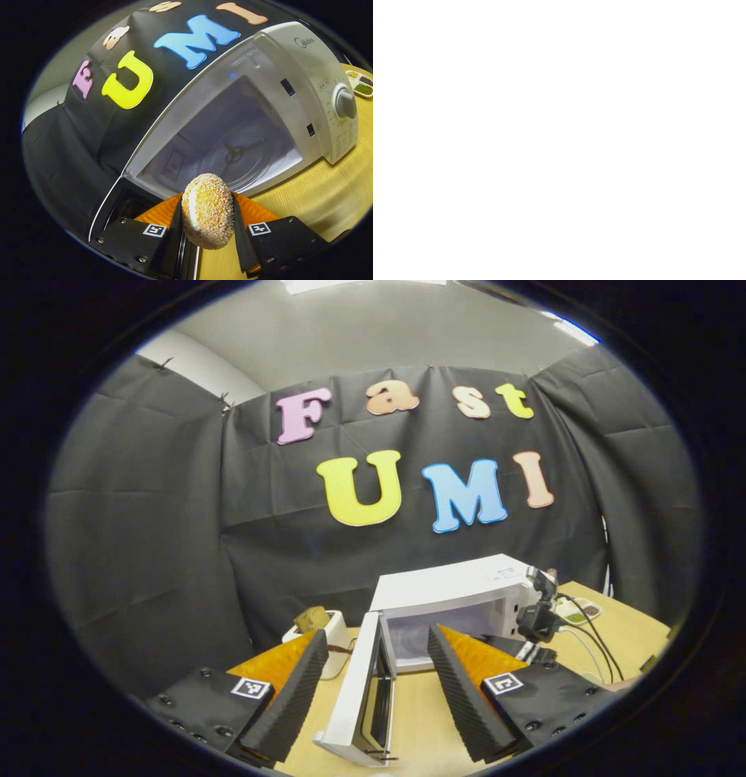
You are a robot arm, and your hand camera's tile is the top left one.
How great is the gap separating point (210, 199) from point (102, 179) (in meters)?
0.986

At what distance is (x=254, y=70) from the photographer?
86mm

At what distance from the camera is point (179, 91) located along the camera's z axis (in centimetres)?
53.9

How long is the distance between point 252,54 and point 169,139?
14.2 cm

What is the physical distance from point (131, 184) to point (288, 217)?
24.4cm

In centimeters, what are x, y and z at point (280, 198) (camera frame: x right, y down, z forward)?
(16.7, 12.4, 15.7)

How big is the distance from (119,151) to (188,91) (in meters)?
0.762

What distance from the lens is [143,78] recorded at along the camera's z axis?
1.739 feet

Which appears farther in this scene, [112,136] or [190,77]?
[112,136]

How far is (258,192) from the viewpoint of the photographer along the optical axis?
207 mm

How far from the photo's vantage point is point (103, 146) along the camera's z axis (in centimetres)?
73.1

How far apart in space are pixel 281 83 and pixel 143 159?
0.216 meters

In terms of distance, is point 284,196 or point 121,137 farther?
point 121,137

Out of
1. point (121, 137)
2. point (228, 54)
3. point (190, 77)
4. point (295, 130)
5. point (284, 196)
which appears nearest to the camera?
point (228, 54)

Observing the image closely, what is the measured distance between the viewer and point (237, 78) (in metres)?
0.097

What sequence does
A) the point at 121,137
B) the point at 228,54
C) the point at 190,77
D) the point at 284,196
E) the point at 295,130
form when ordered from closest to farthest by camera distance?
the point at 228,54 < the point at 295,130 < the point at 284,196 < the point at 190,77 < the point at 121,137

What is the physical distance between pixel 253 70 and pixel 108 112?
0.806m

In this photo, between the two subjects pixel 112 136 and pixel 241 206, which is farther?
pixel 112 136

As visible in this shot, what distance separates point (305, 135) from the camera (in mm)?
107

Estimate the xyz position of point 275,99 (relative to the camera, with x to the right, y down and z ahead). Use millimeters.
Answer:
(88, -49, 98)

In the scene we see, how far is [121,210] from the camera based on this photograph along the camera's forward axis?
0.163 metres

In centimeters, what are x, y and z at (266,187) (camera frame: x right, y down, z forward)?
(14.5, 10.0, 18.1)

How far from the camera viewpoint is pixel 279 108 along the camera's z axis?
0.104 metres
